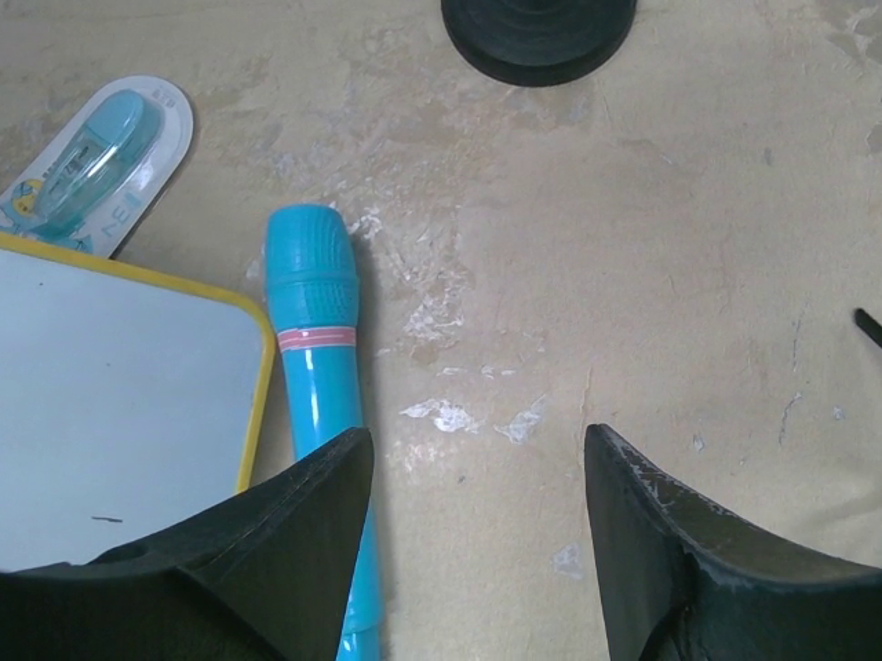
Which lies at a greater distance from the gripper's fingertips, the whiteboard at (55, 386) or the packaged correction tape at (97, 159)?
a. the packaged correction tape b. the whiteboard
a
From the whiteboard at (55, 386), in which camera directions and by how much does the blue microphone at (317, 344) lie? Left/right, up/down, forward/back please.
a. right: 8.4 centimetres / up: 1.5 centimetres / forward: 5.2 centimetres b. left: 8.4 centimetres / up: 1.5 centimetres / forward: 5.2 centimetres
a
